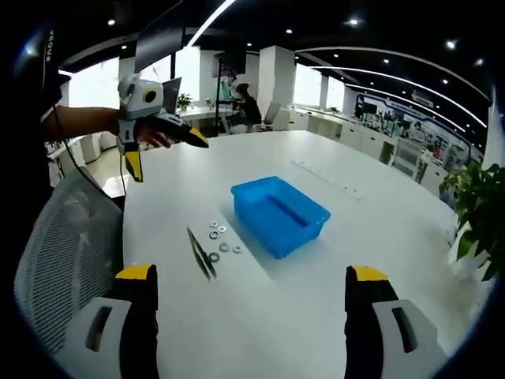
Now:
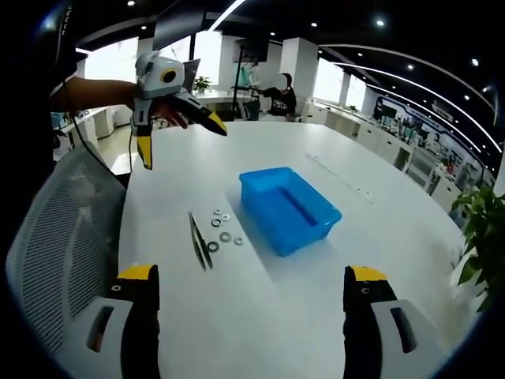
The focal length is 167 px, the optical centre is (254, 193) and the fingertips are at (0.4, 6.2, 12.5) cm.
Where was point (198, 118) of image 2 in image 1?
[181, 136]
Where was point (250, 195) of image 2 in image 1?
[243, 206]
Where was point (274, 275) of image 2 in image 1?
[273, 278]
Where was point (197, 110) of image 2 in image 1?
[178, 128]
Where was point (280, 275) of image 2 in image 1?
[278, 276]
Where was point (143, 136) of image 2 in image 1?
[131, 152]
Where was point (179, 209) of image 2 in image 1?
[176, 225]
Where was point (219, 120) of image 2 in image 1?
[202, 135]
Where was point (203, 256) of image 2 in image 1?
[206, 267]
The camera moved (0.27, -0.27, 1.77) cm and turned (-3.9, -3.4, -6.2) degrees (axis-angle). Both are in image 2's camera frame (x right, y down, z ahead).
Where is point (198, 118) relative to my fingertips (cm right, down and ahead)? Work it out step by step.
In image 1: (181, 136)
Lens distortion: too large to triangulate
Estimated depth ≈ 26.3 cm
Right of the camera ≈ -9.8 cm
Down from the camera ≈ -13.2 cm
Offset = (right, down, depth) - fingertips = (-9.8, -13.2, 26.3) - (0.4, 6.2, 12.5) = (-10.2, -19.4, 13.8) cm
Would closing now pinch that exact spot? no
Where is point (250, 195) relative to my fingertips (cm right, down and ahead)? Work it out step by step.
In image 1: (243, 206)
Lens distortion: small
With the camera's turn undone = (243, 206) rotated by (3.9, 3.4, 6.2) degrees = (252, 194)
Parallax in x = 252 - 250 = 2 px, too small to triangulate
Estimated depth ≈ 28.9 cm
Right of the camera = (x - centre x) × depth / focal length = (250 - 254) × 28.9 / 167 = -0.7 cm
Down from the camera = (y - centre y) × depth / focal length = (195 - 193) × 28.9 / 167 = 0.3 cm
Offset = (right, down, depth) - fingertips = (-0.7, 0.3, 28.9) - (0.4, 6.2, 12.5) = (-1.1, -5.9, 16.4) cm
Would closing now pinch that exact spot? no
